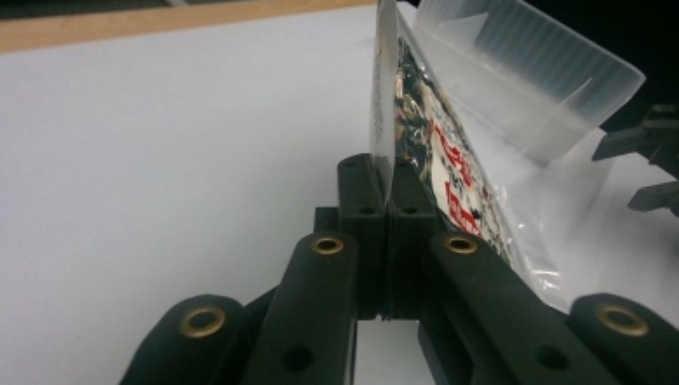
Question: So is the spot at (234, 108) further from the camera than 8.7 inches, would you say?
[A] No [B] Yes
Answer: B

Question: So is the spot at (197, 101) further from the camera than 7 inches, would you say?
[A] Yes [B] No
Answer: A

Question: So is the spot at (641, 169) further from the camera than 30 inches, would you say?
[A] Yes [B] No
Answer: B

